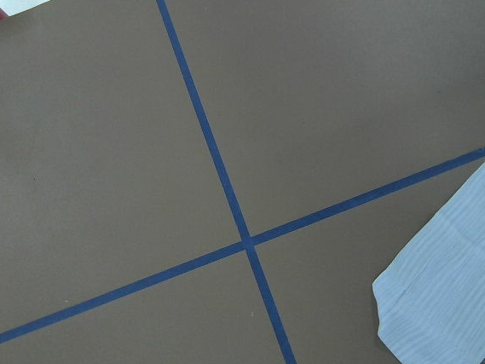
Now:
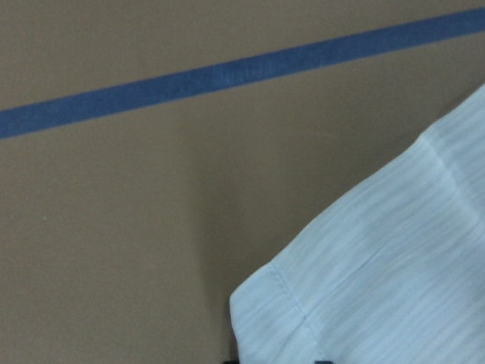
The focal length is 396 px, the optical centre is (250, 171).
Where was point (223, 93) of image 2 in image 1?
[354, 208]
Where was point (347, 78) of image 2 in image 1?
[401, 195]
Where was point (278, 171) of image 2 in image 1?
[381, 234]
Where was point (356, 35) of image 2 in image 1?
[401, 179]
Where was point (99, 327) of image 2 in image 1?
[323, 301]
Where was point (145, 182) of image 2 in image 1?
[331, 244]
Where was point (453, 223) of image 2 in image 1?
[459, 246]
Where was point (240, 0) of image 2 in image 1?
[354, 174]
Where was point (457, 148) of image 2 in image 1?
[453, 216]
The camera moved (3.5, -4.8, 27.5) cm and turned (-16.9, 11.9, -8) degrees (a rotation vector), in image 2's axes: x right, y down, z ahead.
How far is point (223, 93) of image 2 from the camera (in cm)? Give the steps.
Match in image 1: (354, 208)
Lens distortion: small
Corrected for the turn = (354, 208) rotated by (16.9, -11.9, 8) degrees = (272, 99)
Shift in x = 272 - 223 = 49 px
Pixels from centre = 272 - 250 = 22 px
Depth = (focal length × move right - pixels from centre × move ahead) / shift = (396 × 3.5 - 22 × 27.5) / 49 = (1386 - 605) / 49 = 781 / 49 = 15.9 cm
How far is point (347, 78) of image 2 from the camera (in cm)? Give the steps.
Match in image 1: (401, 195)
Lens distortion: small
Corrected for the turn = (401, 195) rotated by (16.9, -11.9, 8) degrees = (318, 93)
Shift in x = 318 - 347 = -29 px
Pixels from centre = 318 - 250 = 68 px
Depth = (focal length × move right - pixels from centre × move ahead) / shift = (396 × 3.5 - 68 × 27.5) / (-29) = (1386 - 1870) / (-29) = -484 / (-29) = 16.7 cm
